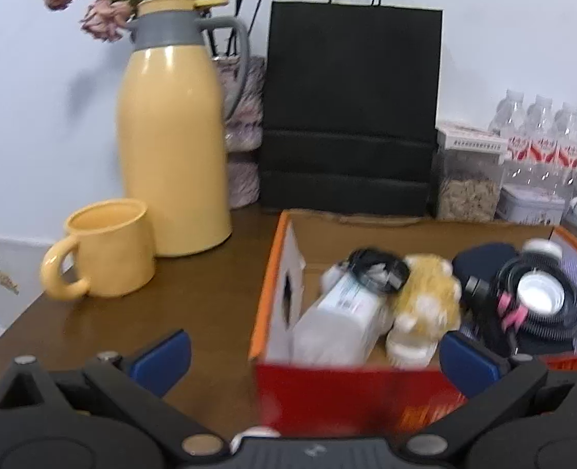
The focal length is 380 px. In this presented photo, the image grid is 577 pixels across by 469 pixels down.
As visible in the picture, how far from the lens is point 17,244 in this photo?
83.9 cm

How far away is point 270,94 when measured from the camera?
534 millimetres

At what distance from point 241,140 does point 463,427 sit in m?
0.536

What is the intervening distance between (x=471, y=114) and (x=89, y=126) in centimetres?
74.6

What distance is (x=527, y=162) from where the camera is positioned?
562mm

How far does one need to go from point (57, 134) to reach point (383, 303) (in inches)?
30.80

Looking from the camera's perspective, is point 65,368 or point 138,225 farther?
point 138,225

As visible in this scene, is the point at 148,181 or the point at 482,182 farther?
the point at 482,182

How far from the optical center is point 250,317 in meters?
0.348

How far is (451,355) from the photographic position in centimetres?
12.0

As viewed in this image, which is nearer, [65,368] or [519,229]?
[65,368]

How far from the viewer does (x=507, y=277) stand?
0.273 m

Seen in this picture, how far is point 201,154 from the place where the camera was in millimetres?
431

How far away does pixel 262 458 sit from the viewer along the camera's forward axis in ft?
0.182

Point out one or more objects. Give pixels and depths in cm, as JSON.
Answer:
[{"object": "white bottle", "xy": [341, 319], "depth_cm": 24.1}, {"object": "jar", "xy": [467, 175], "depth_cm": 52.8}, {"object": "yellow thermos", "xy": [172, 139], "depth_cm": 40.6}, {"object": "yellow plush toy", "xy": [426, 309], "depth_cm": 26.5}, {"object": "white lid", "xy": [542, 293], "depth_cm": 25.1}]

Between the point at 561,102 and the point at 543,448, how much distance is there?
29.20 inches

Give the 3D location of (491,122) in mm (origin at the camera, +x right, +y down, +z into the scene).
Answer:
(360, -203, 594)

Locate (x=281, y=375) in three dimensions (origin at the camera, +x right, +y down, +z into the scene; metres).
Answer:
(-0.004, 0.076, 0.196)
